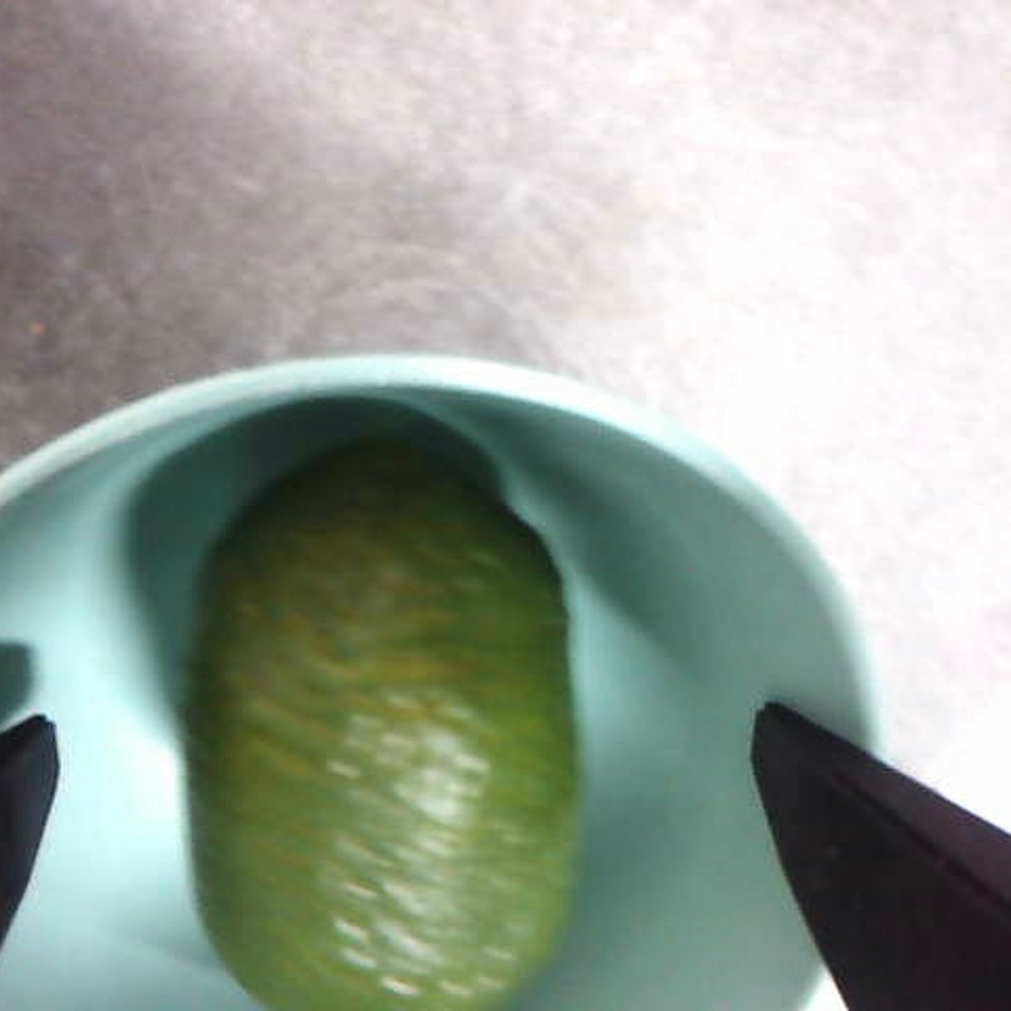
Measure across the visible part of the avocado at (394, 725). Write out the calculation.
Actual span ≈ 4.9 cm
Edges: (188, 725), (573, 725)
Span in the image = 573 − 188 = 385 px
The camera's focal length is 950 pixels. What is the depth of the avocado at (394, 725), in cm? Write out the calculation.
Distance = focal length × actual span / span in the image = 950 × 4.9 / 385 = 12.1 cm
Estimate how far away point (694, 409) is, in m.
0.164
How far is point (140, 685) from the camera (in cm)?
14.6
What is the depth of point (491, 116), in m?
0.145
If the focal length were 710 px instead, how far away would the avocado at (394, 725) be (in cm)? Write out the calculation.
Distance = focal length × actual span / span in the image = 710 × 4.9 / 385 = 9.0 cm
